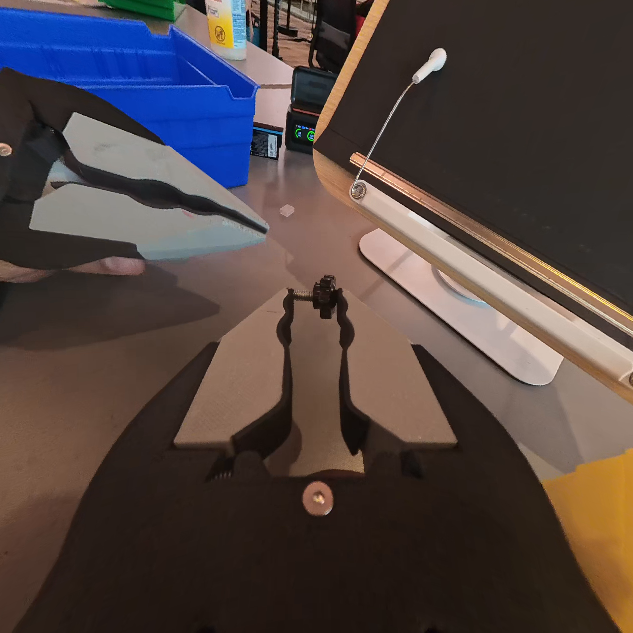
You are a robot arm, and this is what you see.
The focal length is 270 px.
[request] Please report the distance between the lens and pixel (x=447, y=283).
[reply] Depth: 28.0 cm.
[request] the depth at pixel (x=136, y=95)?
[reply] 20.7 cm or so.
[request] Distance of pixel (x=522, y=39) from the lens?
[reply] Maybe 15.0 cm.
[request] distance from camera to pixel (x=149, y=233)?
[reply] Looks like 12.8 cm.
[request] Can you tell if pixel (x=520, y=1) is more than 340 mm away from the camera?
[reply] no
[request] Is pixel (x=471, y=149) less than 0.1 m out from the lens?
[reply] no
